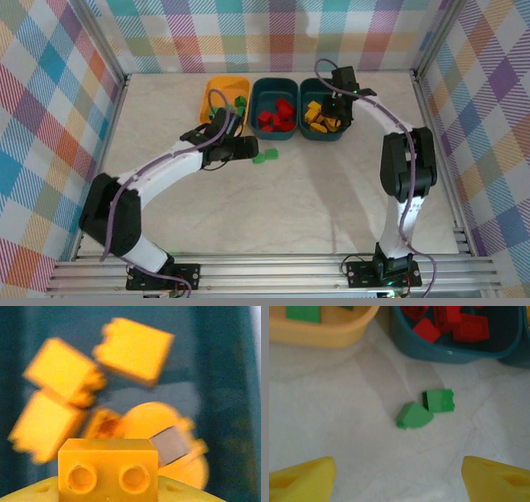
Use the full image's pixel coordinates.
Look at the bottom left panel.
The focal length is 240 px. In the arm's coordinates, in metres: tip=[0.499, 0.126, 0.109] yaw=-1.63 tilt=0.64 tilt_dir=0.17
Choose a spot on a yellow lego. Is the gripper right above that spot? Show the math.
Yellow lego: at (108, 488)
Where the gripper would land: (108, 490)
Error right in the image: about 0.005 m
Error up in the image: about 0.007 m
Image right, in the arm's axes = (cos(yaw), sin(yaw)) = (cos(-1.63), sin(-1.63)) = (-0.059, -0.998)
Image up, in the arm's axes = (-sin(yaw), cos(yaw)) = (0.998, -0.059)
Move = error right * image right + error up * image up = 0.005 * (-0.059, -0.998) + 0.007 * (0.998, -0.059) = (0.007, -0.005) m
Goal = tip + move = (0.499, 0.126) + (0.007, -0.005) = (0.506, 0.121) m
Distance to move = sqrt(0.007^2 + (-0.005)^2) = 0.009 m
Lined up (within 0.02 m)? 0.009 < 0.02, so yes
